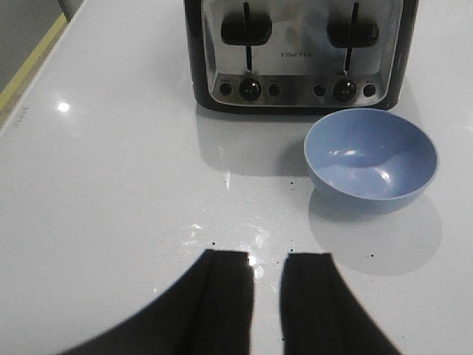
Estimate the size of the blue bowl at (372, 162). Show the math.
Real size: about 13.1 cm
Opposite edges: (307, 161), (437, 161)
Size in the image = 437 - 307 = 130 px
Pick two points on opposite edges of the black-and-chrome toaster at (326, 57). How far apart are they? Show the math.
Real size: about 25.0 cm
Opposite edges: (190, 57), (406, 57)
Size in the image = 406 - 190 = 216 px
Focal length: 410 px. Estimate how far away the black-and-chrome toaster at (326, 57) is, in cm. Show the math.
Depth = focal length * real size / size in the image = 410 * 25.0 / 216 = 47.5 cm
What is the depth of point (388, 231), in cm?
42.5
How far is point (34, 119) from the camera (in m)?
0.550
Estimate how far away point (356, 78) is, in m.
0.498
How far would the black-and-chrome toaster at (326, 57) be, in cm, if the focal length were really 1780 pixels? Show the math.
Depth = focal length * real size / size in the image = 1780 * 25.0 / 216 = 206.0 cm
